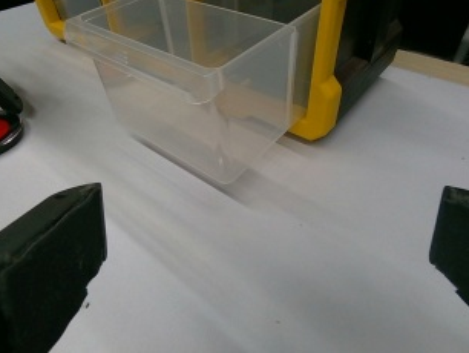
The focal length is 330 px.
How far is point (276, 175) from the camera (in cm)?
24.4
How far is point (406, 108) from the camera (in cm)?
29.9
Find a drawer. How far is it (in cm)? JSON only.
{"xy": [196, 77], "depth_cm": 15.0}
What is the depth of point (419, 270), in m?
0.188
